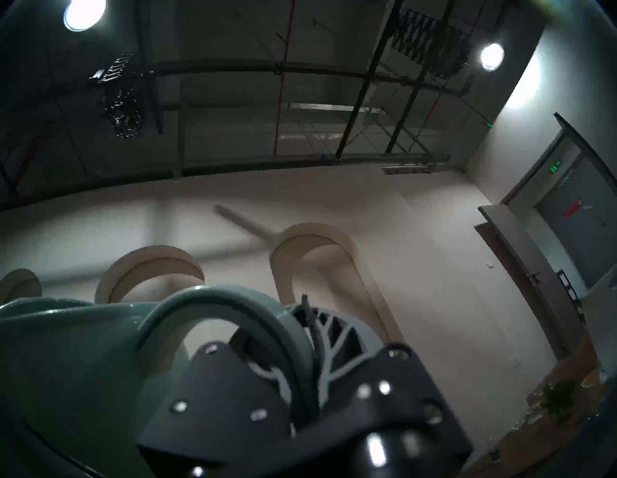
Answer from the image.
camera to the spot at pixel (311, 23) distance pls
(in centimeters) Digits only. 276.6
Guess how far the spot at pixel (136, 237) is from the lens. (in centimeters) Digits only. 180.0
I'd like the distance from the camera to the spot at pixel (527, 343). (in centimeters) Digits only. 192.2
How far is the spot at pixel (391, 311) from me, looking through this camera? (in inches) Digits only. 69.7
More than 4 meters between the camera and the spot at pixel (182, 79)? No.
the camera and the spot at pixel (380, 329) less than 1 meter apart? No.
